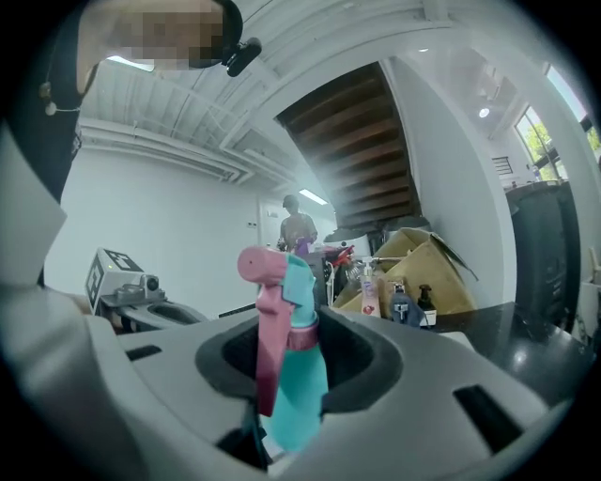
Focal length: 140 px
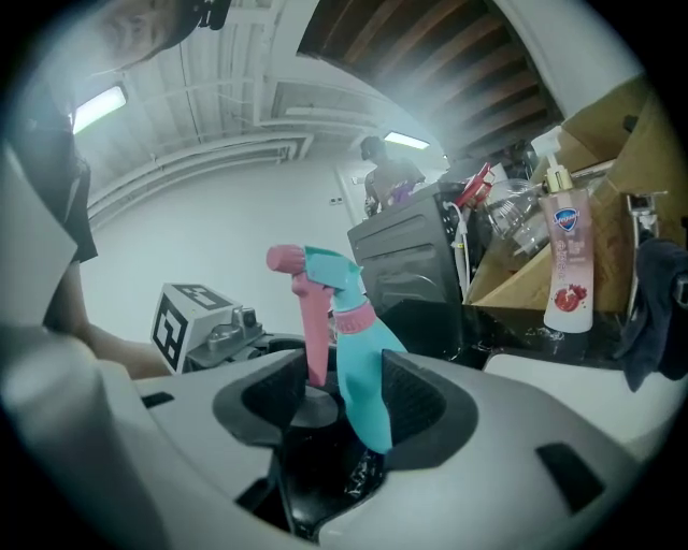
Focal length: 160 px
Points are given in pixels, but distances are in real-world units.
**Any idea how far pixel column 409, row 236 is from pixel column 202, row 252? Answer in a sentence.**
Pixel column 202, row 252 lies at a distance from pixel column 409, row 236 of about 1.99 meters.

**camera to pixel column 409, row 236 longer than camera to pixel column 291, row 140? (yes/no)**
No.

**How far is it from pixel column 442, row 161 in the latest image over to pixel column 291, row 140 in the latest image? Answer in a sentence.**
distance from pixel column 442, row 161 in the latest image to pixel column 291, row 140 in the latest image is roughly 2.92 meters

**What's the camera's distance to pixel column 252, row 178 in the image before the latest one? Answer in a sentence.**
The estimated depth of pixel column 252, row 178 in the image before the latest one from the camera is 2.48 meters.

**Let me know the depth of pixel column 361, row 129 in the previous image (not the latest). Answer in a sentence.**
The distance from the camera to pixel column 361, row 129 in the previous image (not the latest) is 1.32 meters.

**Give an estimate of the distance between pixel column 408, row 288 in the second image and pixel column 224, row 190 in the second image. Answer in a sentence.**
The distance separating pixel column 408, row 288 in the second image and pixel column 224, row 190 in the second image is roughly 2.14 meters.

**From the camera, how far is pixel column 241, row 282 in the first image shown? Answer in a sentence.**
The estimated depth of pixel column 241, row 282 in the first image shown from the camera is 2.08 meters.

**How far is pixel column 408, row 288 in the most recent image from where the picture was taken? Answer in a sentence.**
The picture puts pixel column 408, row 288 in the most recent image at a depth of 0.59 meters.

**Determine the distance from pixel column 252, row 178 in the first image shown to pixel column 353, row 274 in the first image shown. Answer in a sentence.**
The actual distance between pixel column 252, row 178 in the first image shown and pixel column 353, row 274 in the first image shown is close to 2.50 meters.

